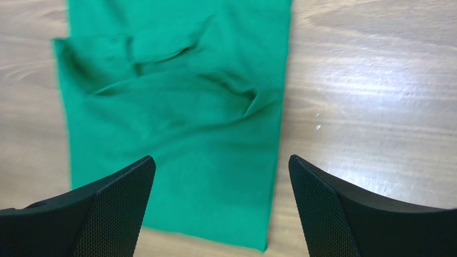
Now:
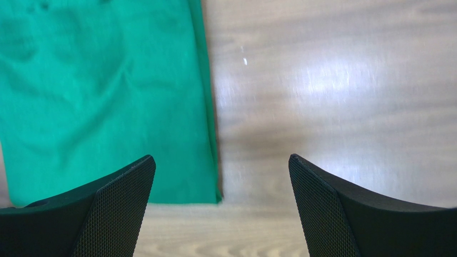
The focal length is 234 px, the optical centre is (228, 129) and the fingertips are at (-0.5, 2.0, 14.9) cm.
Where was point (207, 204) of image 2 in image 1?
[255, 249]
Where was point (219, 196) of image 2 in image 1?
[266, 245]
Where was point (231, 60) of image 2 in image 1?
[303, 124]
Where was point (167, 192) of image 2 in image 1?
[224, 235]
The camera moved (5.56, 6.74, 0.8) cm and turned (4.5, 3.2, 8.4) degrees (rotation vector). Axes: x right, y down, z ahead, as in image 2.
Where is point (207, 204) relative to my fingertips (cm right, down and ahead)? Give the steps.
Match in image 1: (255, 249)
Lens distortion: small
Corrected for the turn = (255, 249) rotated by (-4.5, -3.2, -8.4) degrees = (262, 268)
Parallax in y = 268 - 204 = 64 px
Pixels from centre = 268 - 129 = 139 px
Depth = (focal length * move down - pixels from centre * move ahead) / parallax = (234 * 6.74 - 139 * 0.8) / 64 = (1577.16 - 111.2) / 64 = 1465.96 / 64 = 22.9 cm
Right of the camera = (x - centre x) * depth / focal length = (207 - 228) * 22.9 / 234 = -2.1 cm
Down from the camera = (y - centre y) * depth / focal length = (204 - 129) * 22.9 / 234 = 7.3 cm
Offset = (right, down, depth) - fingertips = (-2.1, 7.3, 22.9) - (-0.5, 2.0, 14.9) = (-1.6, 5.3, 8.0) cm
Between the fingers? no
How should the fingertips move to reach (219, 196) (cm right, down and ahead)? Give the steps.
Match in image 1: (266, 245)
Lens distortion: small
Corrected for the turn = (266, 245) rotated by (-4.5, -3.2, -8.4) degrees = (272, 261)
Parallax in y = 261 - 196 = 65 px
Pixels from centre = 261 - 129 = 132 px
Depth = (focal length * move down - pixels from centre * move ahead) / parallax = (234 * 6.74 - 132 * 0.8) / 65 = (1577.16 - 105.6) / 65 = 1471.56 / 65 = 22.6 cm
Right of the camera = (x - centre x) * depth / focal length = (219 - 228) * 22.6 / 234 = -0.9 cm
Down from the camera = (y - centre y) * depth / focal length = (196 - 129) * 22.6 / 234 = 6.5 cm
Offset = (right, down, depth) - fingertips = (-0.9, 6.5, 22.6) - (-0.5, 2.0, 14.9) = (-0.4, 4.5, 7.7) cm
Between the fingers? no
